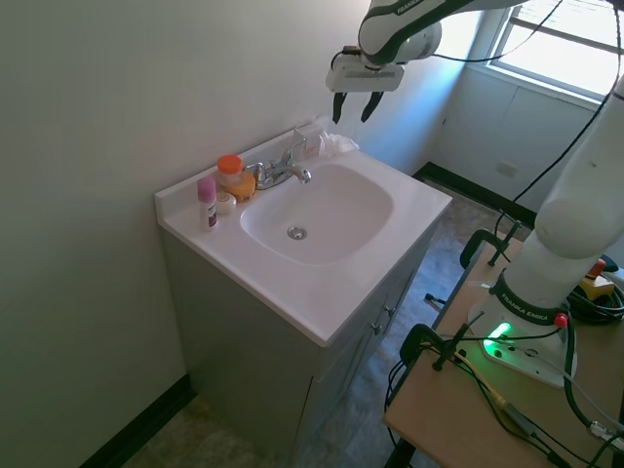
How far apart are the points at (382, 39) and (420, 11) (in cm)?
8.2
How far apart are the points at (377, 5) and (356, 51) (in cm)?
10.6
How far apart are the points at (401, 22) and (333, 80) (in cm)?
23.5
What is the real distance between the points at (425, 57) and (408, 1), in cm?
16.2
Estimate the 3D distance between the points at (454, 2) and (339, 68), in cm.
30.7
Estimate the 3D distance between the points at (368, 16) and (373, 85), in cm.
23.0
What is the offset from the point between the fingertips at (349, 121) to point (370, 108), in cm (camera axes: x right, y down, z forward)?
5.5, -2.8, -1.9
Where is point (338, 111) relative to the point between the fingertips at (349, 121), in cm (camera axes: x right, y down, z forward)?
-3.3, -0.8, -5.6
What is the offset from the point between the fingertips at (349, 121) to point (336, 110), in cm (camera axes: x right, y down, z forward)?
-3.8, -1.1, -5.6
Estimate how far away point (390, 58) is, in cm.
72.9
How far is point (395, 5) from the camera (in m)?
0.675
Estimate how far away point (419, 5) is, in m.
0.641
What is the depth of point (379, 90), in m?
0.963
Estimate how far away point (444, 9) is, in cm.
61.8
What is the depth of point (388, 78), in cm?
94.4
